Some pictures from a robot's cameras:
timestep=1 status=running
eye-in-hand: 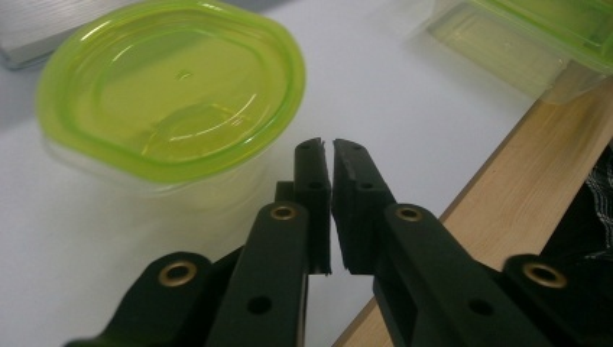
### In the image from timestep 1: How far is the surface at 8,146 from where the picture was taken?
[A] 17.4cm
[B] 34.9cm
[A]

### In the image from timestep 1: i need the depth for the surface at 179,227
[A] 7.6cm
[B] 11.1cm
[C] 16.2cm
[C]

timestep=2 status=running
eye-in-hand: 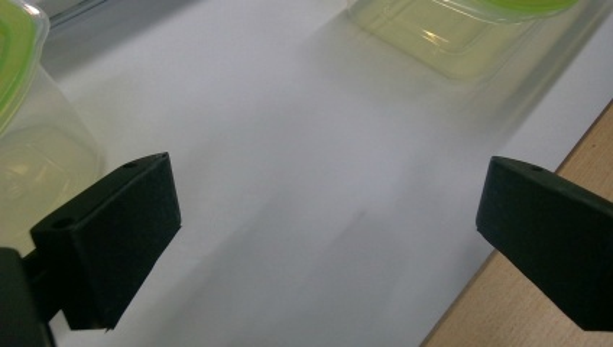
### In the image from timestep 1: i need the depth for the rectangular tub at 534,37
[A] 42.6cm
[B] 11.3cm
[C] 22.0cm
[C]

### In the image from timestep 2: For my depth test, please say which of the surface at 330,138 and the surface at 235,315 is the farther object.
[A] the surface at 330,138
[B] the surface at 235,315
[A]

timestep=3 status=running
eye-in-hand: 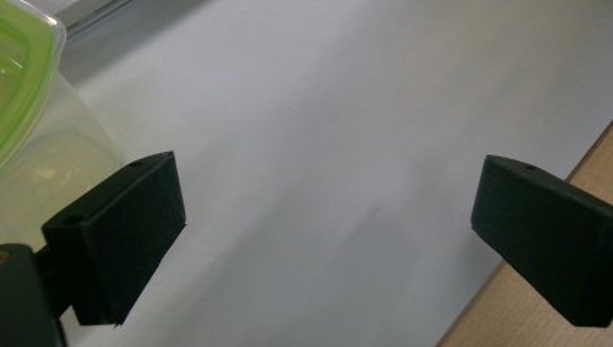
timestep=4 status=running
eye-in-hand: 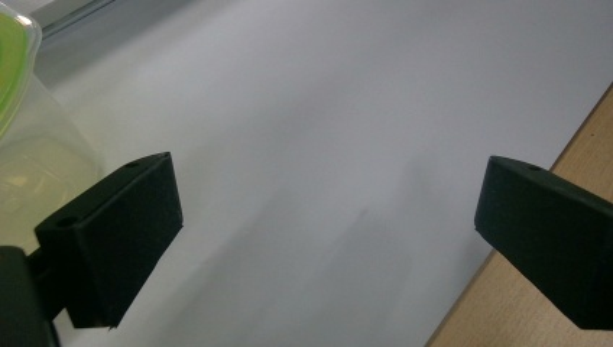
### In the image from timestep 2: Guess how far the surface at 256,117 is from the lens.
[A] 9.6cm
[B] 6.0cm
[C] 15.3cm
[C]

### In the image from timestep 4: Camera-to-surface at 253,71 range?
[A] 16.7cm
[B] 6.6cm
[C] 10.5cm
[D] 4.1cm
[A]

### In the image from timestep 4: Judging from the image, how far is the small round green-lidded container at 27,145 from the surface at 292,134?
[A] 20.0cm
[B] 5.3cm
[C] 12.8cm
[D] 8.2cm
[C]

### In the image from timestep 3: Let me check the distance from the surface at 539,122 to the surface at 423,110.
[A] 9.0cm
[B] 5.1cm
[B]

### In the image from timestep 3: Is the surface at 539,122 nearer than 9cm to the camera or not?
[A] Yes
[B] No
[B]

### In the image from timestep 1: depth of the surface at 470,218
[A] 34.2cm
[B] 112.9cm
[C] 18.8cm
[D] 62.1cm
[C]

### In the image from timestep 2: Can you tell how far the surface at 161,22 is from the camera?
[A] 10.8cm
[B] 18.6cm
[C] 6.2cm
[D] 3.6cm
[B]

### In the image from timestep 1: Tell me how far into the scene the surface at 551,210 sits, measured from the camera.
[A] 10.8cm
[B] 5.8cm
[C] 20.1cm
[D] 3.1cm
[C]

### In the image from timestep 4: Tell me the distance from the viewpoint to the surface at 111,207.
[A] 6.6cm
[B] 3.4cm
[A]

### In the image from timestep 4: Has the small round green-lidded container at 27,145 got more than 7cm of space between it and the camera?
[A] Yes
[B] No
[A]

